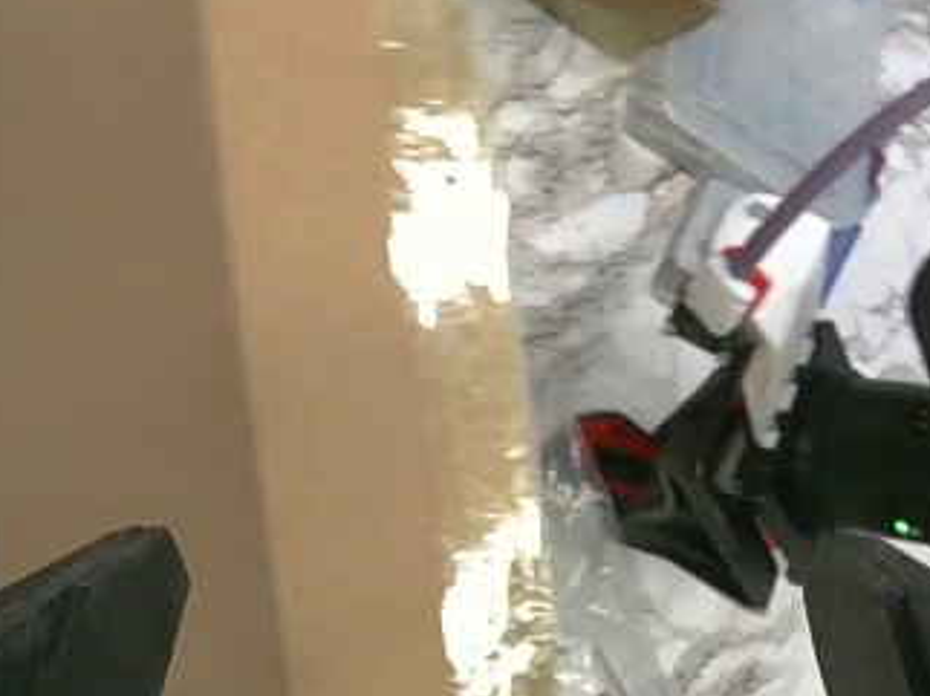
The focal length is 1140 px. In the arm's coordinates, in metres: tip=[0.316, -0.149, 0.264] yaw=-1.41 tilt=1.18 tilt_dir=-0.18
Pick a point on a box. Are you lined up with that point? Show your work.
Box: pixel (223, 206)
Going straight down, the gripper lands at: (263, 574)
Gap right in the picture ≈ -0.013 m
Gap up in the picture ≈ 0.065 m
Picture right, in the arm's axes = (cos(yaw), sin(yaw)) = (cos(-1.41), sin(-1.41)) = (0.160, -0.987)
Picture up, in the arm's axes = (-sin(yaw), cos(yaw)) = (0.987, 0.160)
Move = gap right × picture right + gap up × picture up = -0.013 × (0.160, -0.987) + 0.065 × (0.987, 0.160) = (0.062, 0.023) m
Target = tip + move = (0.316, -0.149) + (0.062, 0.023) = (0.378, -0.126) m
Distance to move = √(0.062² + 0.023²) = 0.066 m
Lined up (within 0.02 m)? 0.066 ≥ 0.02, so no
